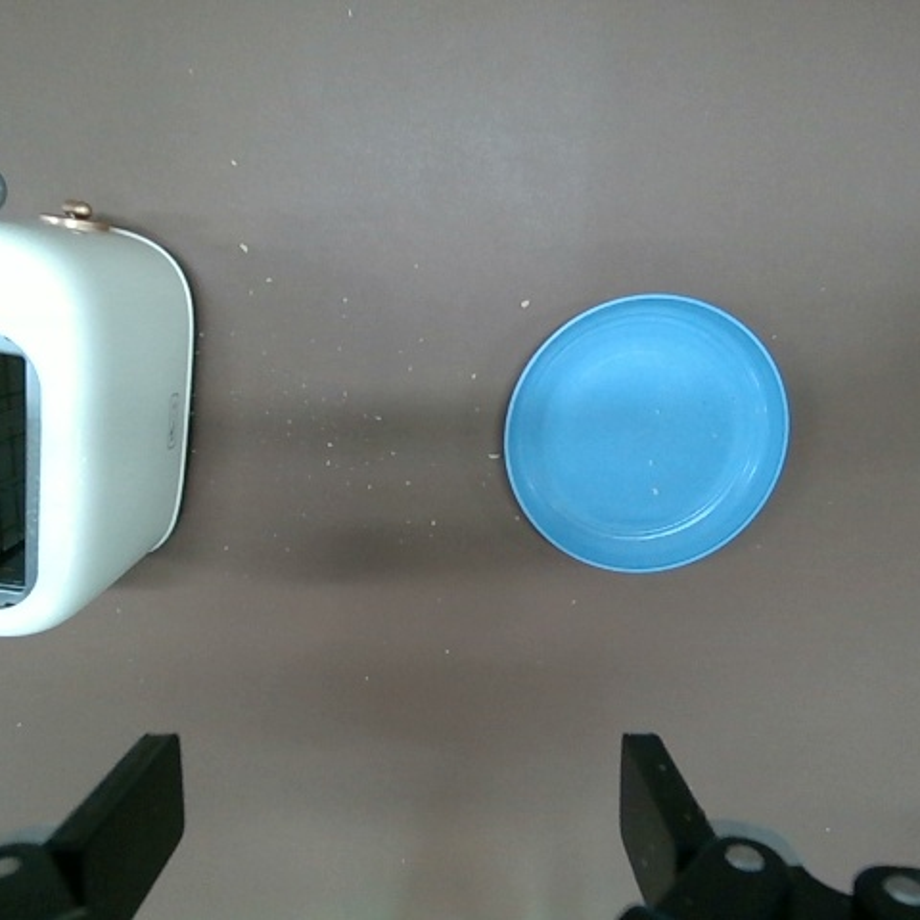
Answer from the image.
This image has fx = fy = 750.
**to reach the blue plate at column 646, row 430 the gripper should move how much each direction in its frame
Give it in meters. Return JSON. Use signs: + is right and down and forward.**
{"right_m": 0.150, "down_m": -0.057, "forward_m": 0.376}

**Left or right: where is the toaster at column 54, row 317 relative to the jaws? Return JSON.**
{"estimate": "left"}

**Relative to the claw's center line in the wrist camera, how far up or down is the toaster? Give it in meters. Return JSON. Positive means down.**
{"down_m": -0.119}

